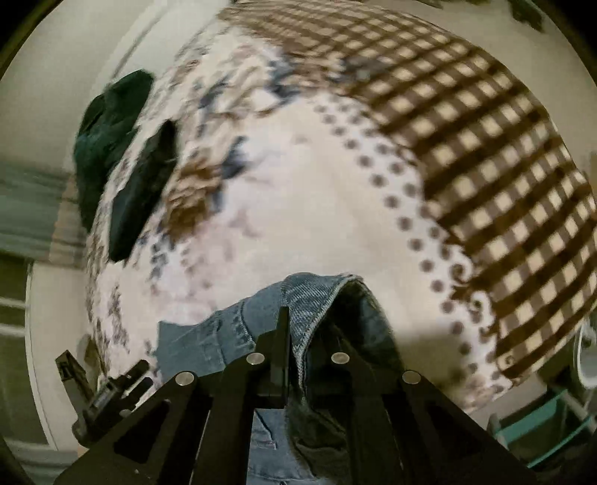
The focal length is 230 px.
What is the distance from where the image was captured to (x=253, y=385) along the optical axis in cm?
6.8

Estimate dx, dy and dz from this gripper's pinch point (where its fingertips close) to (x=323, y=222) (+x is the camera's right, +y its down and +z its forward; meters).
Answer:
(0.024, -0.066, 0.086)

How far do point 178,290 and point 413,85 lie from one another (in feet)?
1.41

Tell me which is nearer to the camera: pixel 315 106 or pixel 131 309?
pixel 315 106

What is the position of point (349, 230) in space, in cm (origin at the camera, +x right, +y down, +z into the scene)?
(4.7, -2.1, 20.2)

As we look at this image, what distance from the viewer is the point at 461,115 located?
14.4cm

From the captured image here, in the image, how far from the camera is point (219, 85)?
1.211 feet

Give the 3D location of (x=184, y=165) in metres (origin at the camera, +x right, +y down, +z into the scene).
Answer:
(-0.211, -0.167, 0.377)

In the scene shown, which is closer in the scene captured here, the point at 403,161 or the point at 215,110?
the point at 403,161

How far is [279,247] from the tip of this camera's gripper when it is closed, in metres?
0.12

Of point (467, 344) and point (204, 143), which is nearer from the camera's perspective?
point (467, 344)

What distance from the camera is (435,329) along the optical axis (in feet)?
0.54

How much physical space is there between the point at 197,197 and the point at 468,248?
35.7cm

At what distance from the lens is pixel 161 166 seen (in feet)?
1.28

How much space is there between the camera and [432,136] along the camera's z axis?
0.16 meters

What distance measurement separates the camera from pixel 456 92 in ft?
0.47

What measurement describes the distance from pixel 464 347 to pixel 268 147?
0.30 metres

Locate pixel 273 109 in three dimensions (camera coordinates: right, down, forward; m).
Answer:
(-0.031, -0.194, 0.266)

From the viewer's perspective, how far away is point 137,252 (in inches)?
18.35

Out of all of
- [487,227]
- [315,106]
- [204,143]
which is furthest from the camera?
[204,143]

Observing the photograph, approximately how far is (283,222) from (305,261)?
0.155ft

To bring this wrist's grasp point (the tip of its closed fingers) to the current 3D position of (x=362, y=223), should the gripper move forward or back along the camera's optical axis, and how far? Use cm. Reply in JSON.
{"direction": "forward", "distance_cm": 6.7}

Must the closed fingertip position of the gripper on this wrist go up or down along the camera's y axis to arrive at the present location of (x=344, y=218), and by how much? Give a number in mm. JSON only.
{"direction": "up", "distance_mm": 68}

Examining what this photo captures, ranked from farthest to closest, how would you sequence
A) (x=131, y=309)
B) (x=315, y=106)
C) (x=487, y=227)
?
(x=131, y=309)
(x=315, y=106)
(x=487, y=227)

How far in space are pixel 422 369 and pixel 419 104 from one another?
0.818 ft

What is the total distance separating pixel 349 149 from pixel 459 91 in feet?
0.47

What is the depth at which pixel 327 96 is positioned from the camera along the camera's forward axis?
22.3 centimetres
